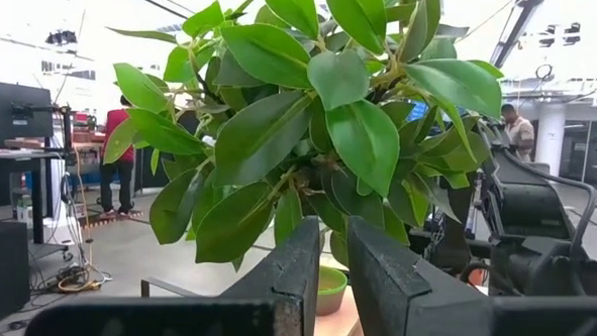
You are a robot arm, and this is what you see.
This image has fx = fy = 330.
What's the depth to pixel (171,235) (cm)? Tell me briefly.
Along the camera's viewing axis, pixel (171,235) is 18.0 centimetres out.
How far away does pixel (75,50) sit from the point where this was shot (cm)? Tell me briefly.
The camera is separated from pixel (75,50) by 376.3 centimetres.
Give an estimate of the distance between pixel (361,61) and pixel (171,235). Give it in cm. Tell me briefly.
Measured point to point, pixel (361,61) and pixel (171,235) are 13.4 centimetres apart.
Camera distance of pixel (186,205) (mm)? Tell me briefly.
Relative to the camera, pixel (186,205) sits at a depth of 177 millimetres.
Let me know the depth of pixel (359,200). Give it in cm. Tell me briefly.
In this image, the depth of pixel (359,200) is roughly 15.0 centimetres.
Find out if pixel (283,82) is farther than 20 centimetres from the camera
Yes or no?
no
